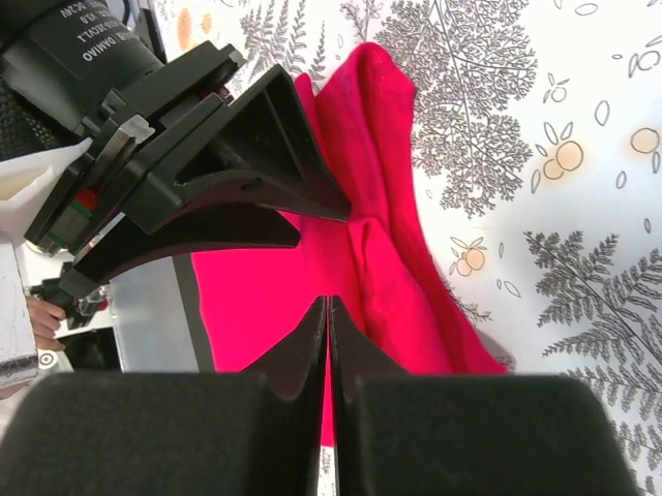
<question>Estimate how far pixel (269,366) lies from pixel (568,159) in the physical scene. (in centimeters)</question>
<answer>roughly 14.2 centimeters</answer>
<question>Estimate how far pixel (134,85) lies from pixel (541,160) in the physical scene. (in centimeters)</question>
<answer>roughly 15.3 centimeters</answer>
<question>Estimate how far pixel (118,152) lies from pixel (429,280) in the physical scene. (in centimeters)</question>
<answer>roughly 15.3 centimeters</answer>
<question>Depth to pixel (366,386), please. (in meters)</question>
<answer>About 0.034 meters.</answer>
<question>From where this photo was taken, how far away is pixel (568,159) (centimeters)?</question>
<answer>Approximately 15.8 centimeters.</answer>
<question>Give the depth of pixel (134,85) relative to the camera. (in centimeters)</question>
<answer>Pixel (134,85) sits about 12.5 centimeters away.</answer>
